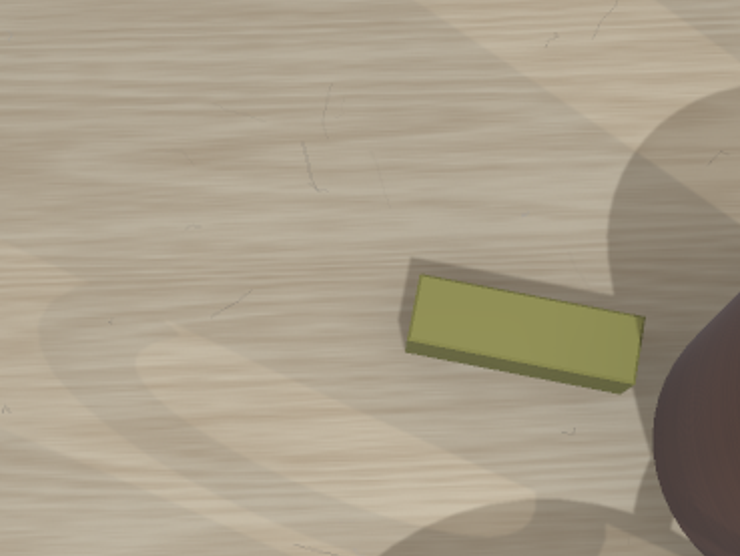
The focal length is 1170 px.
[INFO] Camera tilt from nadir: 14 degrees
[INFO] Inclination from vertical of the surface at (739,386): 1 degree
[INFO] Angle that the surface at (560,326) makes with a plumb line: 90 degrees
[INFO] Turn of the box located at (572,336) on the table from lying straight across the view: 11 degrees
